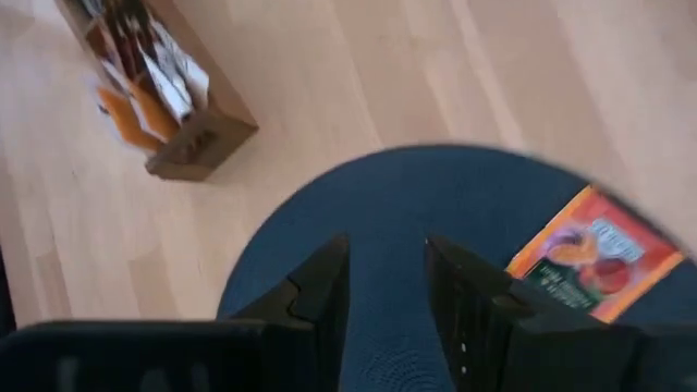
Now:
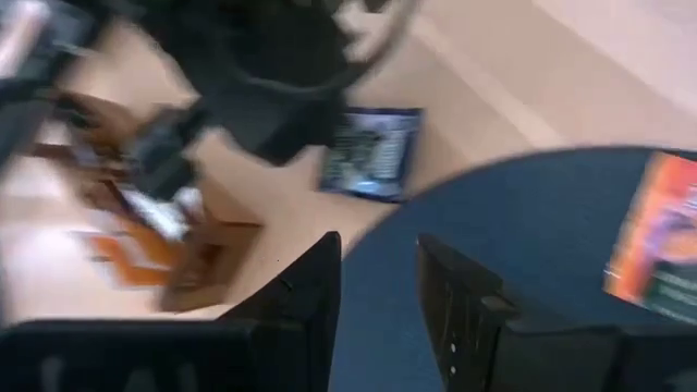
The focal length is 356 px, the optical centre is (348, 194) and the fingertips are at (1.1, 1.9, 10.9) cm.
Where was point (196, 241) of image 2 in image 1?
[194, 124]
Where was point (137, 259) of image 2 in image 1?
[138, 122]
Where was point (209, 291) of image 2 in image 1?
[195, 169]
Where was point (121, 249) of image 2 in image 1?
[124, 109]
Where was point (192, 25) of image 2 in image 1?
out of view
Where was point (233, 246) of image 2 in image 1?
[225, 138]
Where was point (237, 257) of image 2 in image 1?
[227, 150]
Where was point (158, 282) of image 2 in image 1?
[150, 146]
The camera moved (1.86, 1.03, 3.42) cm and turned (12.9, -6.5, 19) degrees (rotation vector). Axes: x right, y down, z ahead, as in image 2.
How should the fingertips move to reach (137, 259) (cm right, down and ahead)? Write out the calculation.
In image 1: (138, 122)
Lens distortion: small
With the camera's turn undone = (138, 122) rotated by (-12.9, 6.5, -19) degrees = (190, 265)
Disparity in x = 190 - 137 = 53 px
Pixels from centre = 190 - 348 = -158 px
Depth = (focal length · move right - pixels from centre · move ahead) / disparity = (356 · 1.86 - (-158) · 3.42) / 53 = (662.16 - (-540.36)) / 53 = 1202.52 / 53 = 22.7 cm
Right of the camera = (x - centre x) · depth / focal length = (137 - 348) · 22.7 / 356 = -13.5 cm
Down from the camera = (y - centre y) · depth / focal length = (259 - 194) · 22.7 / 356 = 4.1 cm
Offset = (right, down, depth) - fingertips = (-13.5, 4.1, 22.7) - (1.1, 1.9, 10.9) = (-14.6, 2.2, 11.8) cm
Between the fingers? no
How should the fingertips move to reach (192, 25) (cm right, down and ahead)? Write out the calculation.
In image 1: out of view, so can't triangulate
Depth by eye ≈ 14.1 cm
Right of the camera ≈ -6.3 cm
Down from the camera ≈ -6.8 cm
Offset = (right, down, depth) - fingertips = (-6.3, -6.8, 14.1) - (1.1, 1.9, 10.9) = (-7.4, -8.7, 3.2) cm
Between the fingers? no
